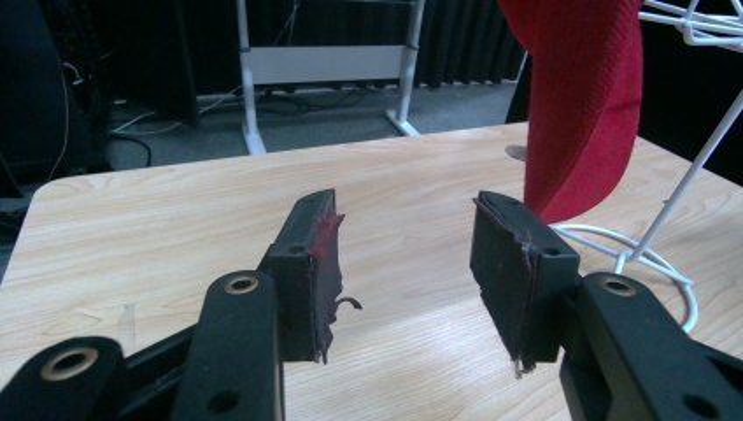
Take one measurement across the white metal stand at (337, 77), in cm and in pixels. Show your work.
Physical size ~ 74.7 cm
Edge pixels: (242, 77), (412, 77)
Size in the image = 412 - 242 = 170 px
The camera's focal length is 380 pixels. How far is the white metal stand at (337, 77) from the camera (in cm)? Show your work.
Depth = focal length * physical size / size in the image = 380 * 74.7 / 170 = 167.0 cm
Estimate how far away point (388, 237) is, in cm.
34.7
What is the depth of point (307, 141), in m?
1.719
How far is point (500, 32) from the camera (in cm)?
239.9
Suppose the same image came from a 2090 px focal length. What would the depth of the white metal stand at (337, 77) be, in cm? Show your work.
Depth = focal length * physical size / size in the image = 2090 * 74.7 / 170 = 918.4 cm
